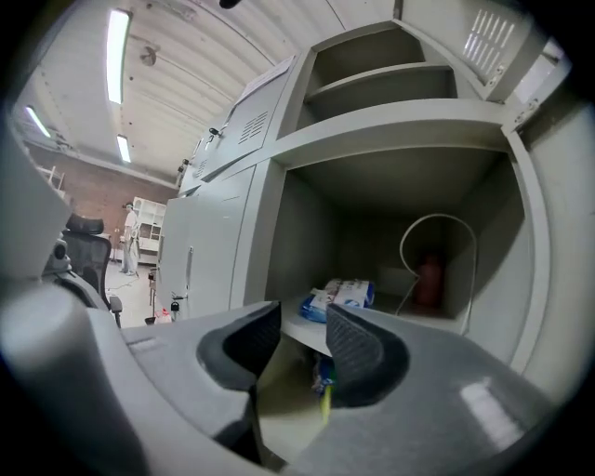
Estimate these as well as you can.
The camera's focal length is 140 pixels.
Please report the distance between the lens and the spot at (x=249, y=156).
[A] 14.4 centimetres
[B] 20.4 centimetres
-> B
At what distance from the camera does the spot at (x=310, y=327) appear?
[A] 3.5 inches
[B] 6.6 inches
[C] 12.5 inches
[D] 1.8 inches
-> B
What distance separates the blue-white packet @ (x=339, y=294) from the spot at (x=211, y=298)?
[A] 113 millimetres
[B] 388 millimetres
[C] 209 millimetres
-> C
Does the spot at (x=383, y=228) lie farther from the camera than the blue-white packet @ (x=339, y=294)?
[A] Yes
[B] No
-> A
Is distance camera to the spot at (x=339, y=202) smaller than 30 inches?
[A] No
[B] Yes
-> B
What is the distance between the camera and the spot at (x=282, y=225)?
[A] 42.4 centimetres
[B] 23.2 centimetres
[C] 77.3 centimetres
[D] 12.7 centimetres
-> B
